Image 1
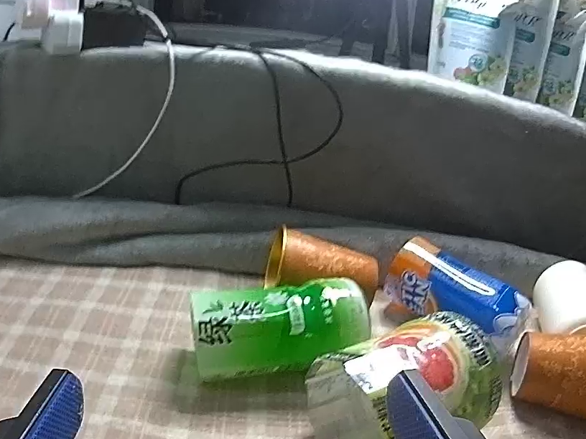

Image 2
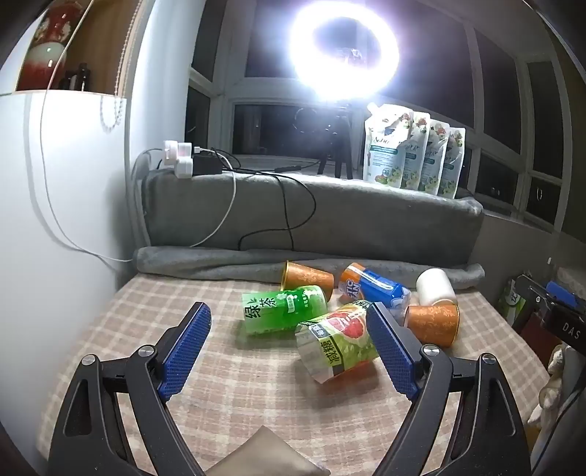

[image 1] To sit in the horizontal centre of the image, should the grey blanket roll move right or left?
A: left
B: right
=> A
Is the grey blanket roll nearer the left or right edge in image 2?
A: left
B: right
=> A
